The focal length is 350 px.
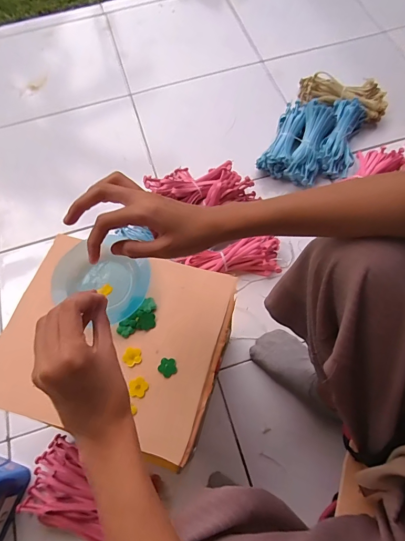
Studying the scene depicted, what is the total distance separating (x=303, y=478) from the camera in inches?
23.09

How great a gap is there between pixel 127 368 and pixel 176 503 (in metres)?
0.30

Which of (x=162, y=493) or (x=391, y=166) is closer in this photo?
(x=162, y=493)

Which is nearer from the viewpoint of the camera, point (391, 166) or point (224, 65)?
point (391, 166)

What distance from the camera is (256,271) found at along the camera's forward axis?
719 mm

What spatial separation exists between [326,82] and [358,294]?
72.1 centimetres

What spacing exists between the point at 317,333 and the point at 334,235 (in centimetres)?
11.7

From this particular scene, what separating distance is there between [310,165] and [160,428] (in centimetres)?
63.2

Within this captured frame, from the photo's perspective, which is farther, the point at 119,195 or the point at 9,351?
the point at 9,351

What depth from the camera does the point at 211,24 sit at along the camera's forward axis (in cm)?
112.1

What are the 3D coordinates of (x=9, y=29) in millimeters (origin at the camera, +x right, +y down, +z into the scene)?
(-590, -736, 1075)

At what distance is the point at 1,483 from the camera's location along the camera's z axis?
0.54 m

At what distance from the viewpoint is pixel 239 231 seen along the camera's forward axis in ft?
1.08

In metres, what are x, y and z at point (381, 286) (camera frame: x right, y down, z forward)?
(0.165, 0.015, 0.316)

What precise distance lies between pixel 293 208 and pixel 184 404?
0.848ft

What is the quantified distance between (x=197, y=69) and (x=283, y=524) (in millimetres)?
1325

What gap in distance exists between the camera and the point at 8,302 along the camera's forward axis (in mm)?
755

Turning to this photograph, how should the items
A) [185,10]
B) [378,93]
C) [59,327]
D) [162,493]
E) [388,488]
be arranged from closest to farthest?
[59,327]
[388,488]
[162,493]
[378,93]
[185,10]

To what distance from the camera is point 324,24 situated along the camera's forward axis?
124.5cm

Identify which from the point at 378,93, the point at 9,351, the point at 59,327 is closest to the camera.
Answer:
the point at 59,327

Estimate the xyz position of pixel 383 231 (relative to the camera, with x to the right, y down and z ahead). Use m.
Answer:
(0.170, -0.037, 0.322)

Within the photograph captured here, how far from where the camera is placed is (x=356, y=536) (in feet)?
1.18

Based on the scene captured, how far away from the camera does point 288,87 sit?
1122 mm
